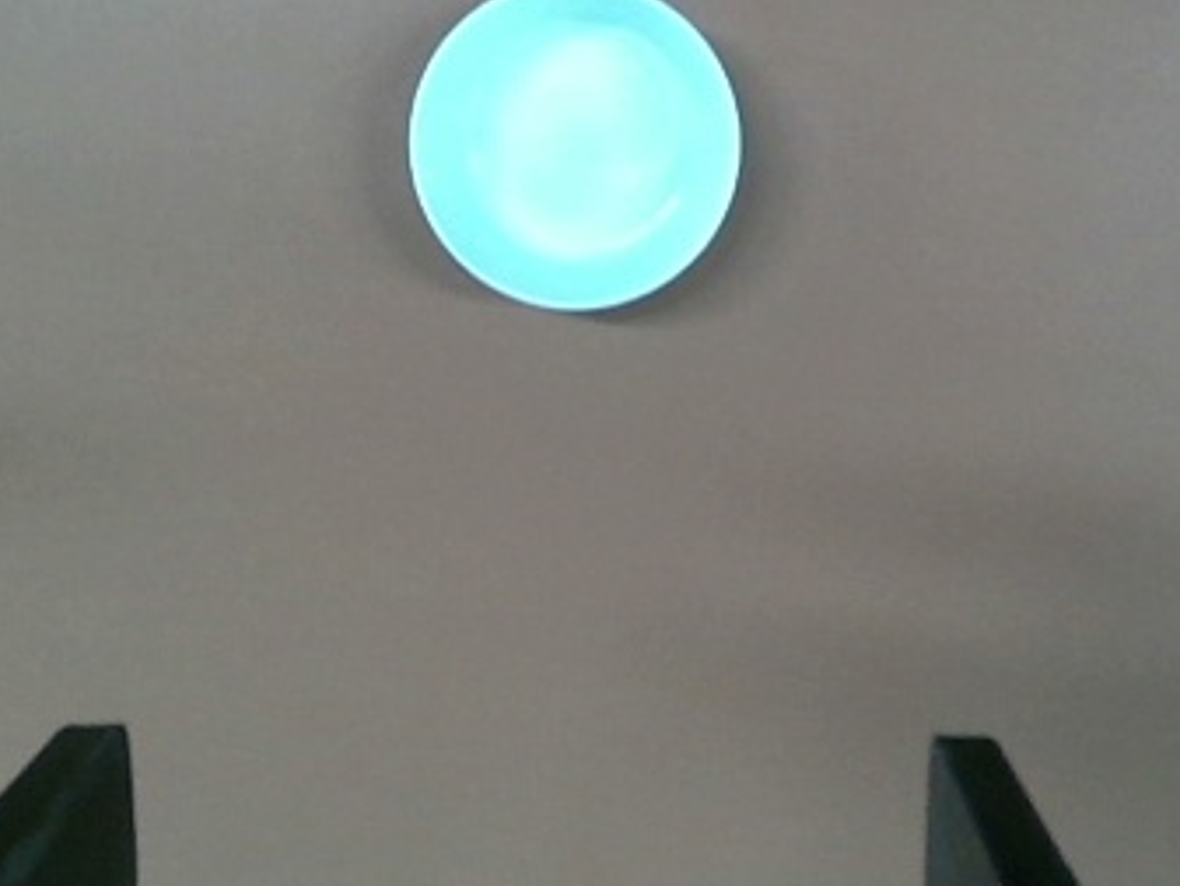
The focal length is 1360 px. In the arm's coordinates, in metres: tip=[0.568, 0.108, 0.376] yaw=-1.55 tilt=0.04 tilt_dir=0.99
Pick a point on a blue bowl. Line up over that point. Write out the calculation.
Blue bowl: pixel (572, 145)
Where the gripper would land: (628, 332)
Offset right in the image ≈ -0.019 m
Offset up in the image ≈ 0.074 m
Image right, in the arm's axes = (cos(yaw), sin(yaw)) = (cos(-1.55), sin(-1.55)) = (0.021, -1.000)
Image up, in the arm's axes = (-sin(yaw), cos(yaw)) = (1.000, 0.021)
Move = offset right × image right + offset up × image up = -0.019 × (0.021, -1.000) + 0.074 × (1.000, 0.021) = (0.074, 0.021) m
New position = tip + move = (0.568, 0.108) + (0.074, 0.021) = (0.642, 0.129) m
Length of the move = √(0.074² + 0.021²) = 0.077 m
Lined up to begin with (within 0.02 m)? 0.077 ≥ 0.02, so no
